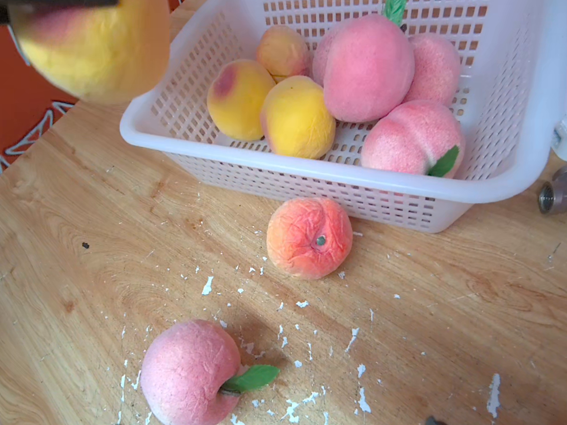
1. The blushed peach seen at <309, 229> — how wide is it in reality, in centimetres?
7.0 cm
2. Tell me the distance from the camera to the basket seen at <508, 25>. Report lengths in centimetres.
29.4 cm
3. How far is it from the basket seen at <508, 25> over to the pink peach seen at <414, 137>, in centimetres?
16.6 cm
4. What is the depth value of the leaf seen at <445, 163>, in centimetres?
24.0 cm
